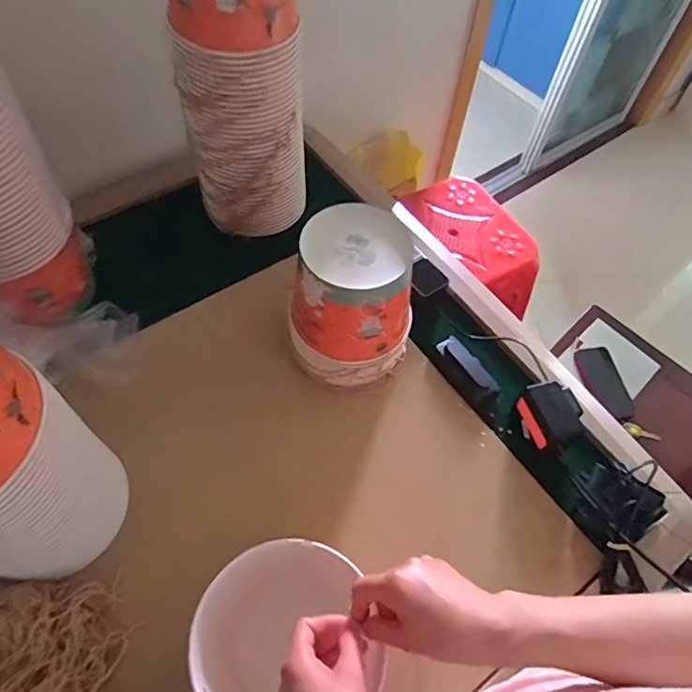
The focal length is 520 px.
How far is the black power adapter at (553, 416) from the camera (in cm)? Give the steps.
Endpoints: (549, 381), (549, 450)
Real size ≈ 8.9 cm
Size in pixels = 450 − 381 = 69 px
Distance from the camera = focal length × real size ÷ size in pixels = 520 × 8.9 ÷ 69 = 67.1 cm
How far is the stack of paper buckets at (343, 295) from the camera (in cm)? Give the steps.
Endpoints: (354, 202), (348, 386)
Real size ≈ 23.2 cm
Size in pixels = √((354 − 348)² + (386 − 202)²) = 184 px
Distance from the camera = focal length × real size ÷ size in pixels = 520 × 23.2 ÷ 184 = 65.6 cm
